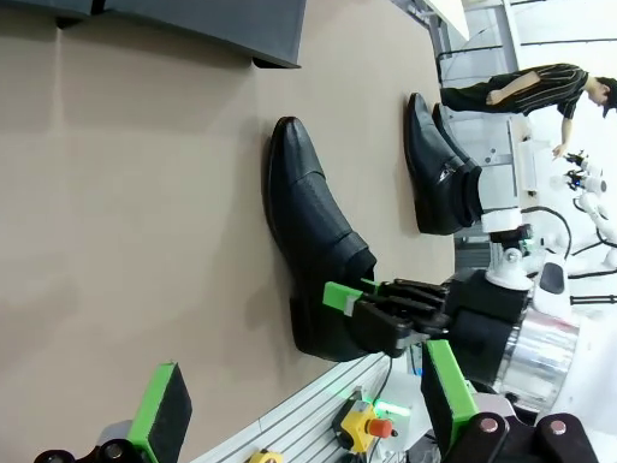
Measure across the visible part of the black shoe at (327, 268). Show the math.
Real size ~ 26.0 cm
Edges: (293, 118), (348, 358)
Size in pixels = sqrt((348 - 293)**2 + (358 - 118)**2) = 246 px
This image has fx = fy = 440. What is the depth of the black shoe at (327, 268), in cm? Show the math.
Distance from the camera = focal length * real size / size in pixels = 440 * 26.0 / 246 = 46.5 cm
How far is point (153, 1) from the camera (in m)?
0.26
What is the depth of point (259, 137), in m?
0.45
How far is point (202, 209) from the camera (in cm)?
38.6
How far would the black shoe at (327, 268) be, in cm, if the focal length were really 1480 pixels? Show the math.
Distance from the camera = focal length * real size / size in pixels = 1480 * 26.0 / 246 = 156.4 cm
